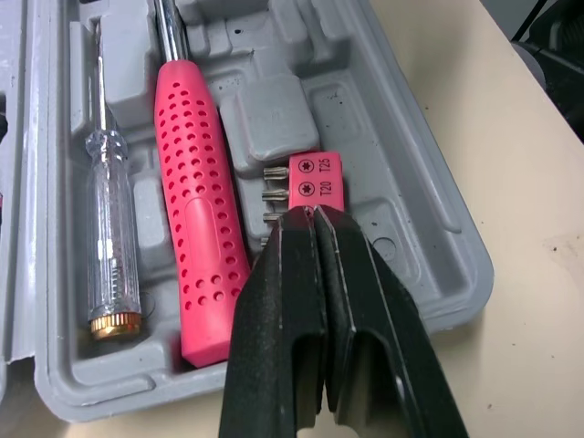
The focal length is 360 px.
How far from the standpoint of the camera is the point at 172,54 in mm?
137

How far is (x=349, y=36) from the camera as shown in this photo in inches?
5.25

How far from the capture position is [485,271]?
0.323ft

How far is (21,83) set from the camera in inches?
4.93

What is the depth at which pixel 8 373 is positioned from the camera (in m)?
0.091

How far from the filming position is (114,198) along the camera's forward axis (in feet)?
0.388

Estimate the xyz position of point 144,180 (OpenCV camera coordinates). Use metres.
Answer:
(-0.051, -0.013, 0.122)

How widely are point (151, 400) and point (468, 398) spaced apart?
0.084 metres

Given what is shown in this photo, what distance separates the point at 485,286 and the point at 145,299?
0.326ft

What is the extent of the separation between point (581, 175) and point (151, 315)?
5.77 inches

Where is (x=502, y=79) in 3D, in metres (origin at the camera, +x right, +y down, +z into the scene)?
(0.081, -0.053, 0.136)

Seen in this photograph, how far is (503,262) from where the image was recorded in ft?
0.358

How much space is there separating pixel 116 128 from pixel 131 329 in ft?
0.246

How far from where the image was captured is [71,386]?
85mm

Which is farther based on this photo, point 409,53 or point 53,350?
point 409,53

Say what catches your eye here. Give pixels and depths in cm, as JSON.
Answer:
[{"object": "tool case", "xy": [453, 260], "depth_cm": 10.2}, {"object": "pink bit holder", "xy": [317, 179], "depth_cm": 11.1}]

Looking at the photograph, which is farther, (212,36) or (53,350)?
(212,36)

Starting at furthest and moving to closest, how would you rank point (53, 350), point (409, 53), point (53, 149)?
point (409, 53), point (53, 149), point (53, 350)
